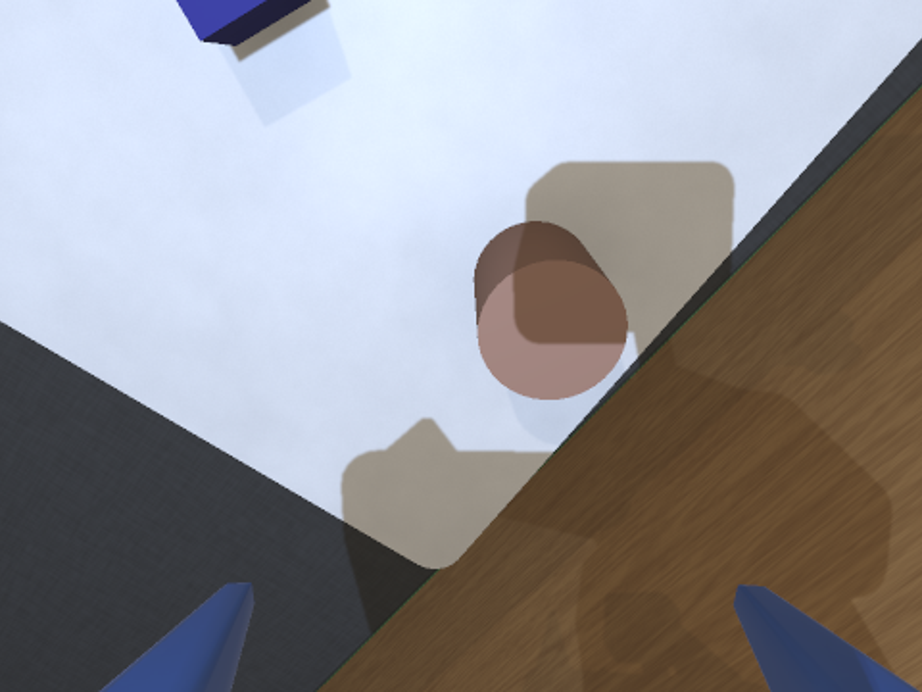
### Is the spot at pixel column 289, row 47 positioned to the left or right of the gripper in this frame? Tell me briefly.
Left, I think.

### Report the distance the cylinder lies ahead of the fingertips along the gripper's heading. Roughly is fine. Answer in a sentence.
That'd be 12 centimetres.

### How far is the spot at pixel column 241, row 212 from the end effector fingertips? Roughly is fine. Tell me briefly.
Estimated at 20 centimetres.

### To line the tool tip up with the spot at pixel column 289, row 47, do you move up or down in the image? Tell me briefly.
Up, in its own frame.

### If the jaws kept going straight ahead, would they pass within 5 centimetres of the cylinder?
Yes.

